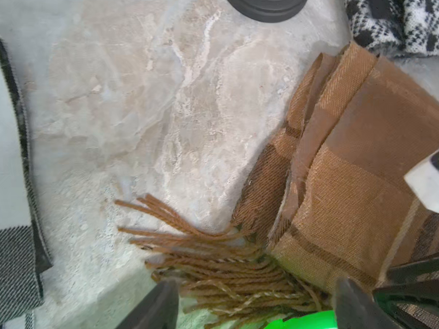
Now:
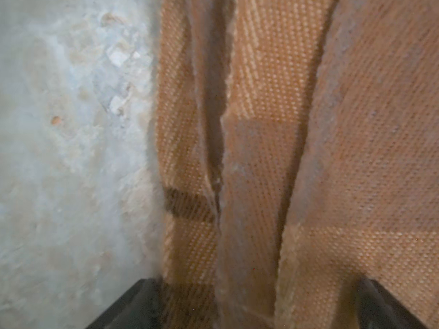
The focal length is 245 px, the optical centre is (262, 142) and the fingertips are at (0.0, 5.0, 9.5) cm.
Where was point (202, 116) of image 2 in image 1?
[308, 102]
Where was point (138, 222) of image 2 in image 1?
[270, 129]
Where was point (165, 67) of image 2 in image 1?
[298, 88]
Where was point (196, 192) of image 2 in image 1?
[294, 127]
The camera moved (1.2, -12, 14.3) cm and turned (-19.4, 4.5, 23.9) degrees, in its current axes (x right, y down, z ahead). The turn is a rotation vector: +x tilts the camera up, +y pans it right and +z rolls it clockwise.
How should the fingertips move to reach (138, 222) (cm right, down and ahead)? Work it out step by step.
Match in image 1: (270, 129)
Lens distortion: small
With the camera's turn undone = (270, 129) rotated by (19.4, -4.5, -23.9) degrees = (226, 45)
Disparity in y = 45 - 222 = -177 px
Pixels from centre = 45 - 142 = -97 px
Depth = (focal length * move down - pixels from centre * move ahead) / disparity = (245 * (-12) - (-97) * 14.3) / (-177) = (-2940 - (-1387.1)) / (-177) = -1552.9 / (-177) = 8.8 cm
Right of the camera: about -4.4 cm
Down from the camera: about 2.7 cm
Offset = (right, down, depth) - fingertips = (-4.4, 2.7, 8.8) - (0.0, 5.0, 9.5) = (-4.4, -2.3, -0.7) cm
Between the fingers? no
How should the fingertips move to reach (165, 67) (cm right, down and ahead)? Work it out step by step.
Match in image 1: (298, 88)
Lens distortion: small
With the camera's turn undone = (298, 88) rotated by (19.4, -4.5, -23.9) degrees = (235, -15)
Disparity in y = -15 - 67 = -82 px
Pixels from centre = -15 - 142 = -157 px
Depth = (focal length * move down - pixels from centre * move ahead) / disparity = (245 * (-12) - (-157) * 14.3) / (-82) = (-2940 - (-2245.1)) / (-82) = -694.9 / (-82) = 8.5 cm
Right of the camera: about -3.3 cm
Down from the camera: about -2.4 cm
Offset = (right, down, depth) - fingertips = (-3.3, -2.4, 8.5) - (0.0, 5.0, 9.5) = (-3.3, -7.4, -1.0) cm
Between the fingers? no
